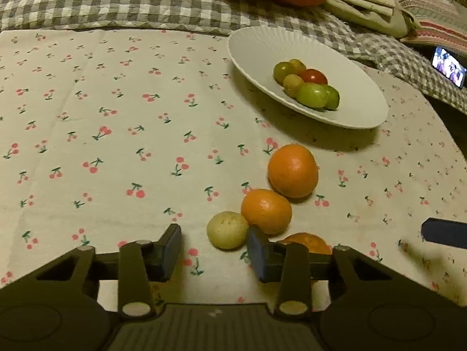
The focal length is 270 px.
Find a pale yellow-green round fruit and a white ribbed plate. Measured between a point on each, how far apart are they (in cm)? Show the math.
Pale yellow-green round fruit: at (227, 228), depth ≈ 16.0 cm
White ribbed plate: at (254, 48), depth ≈ 31.5 cm
Offset in the image plane ≈ 19.3 cm
Depth offset = 31.5 − 16.0 = 15.5 cm
Straight-line distance = √(offset in the image plane² + depth offset²) = √(19.3² + 15.5²) = 24.8 cm
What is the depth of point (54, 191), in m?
0.174
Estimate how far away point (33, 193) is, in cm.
16.8
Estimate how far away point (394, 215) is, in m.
0.216
